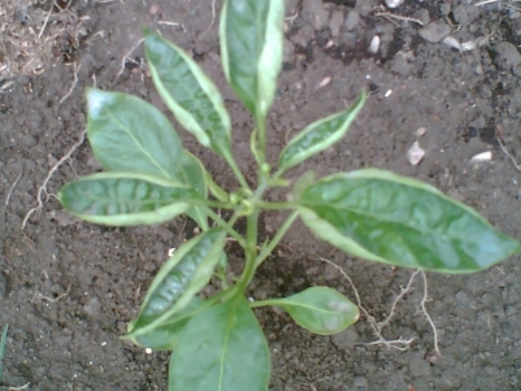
Q1. Please tell me the depth of the twig on ground at pixel (386, 321) as seen from the camera. A rough figure will do. Reply in plain English.
A1. Roughly 49 centimeters.

Q2. How far is it from the twig on ground at pixel (386, 321) over to the green stem at pixel (250, 252)? A rough figure will do. Reply in plain English.
A2. I'd say 12 centimeters.

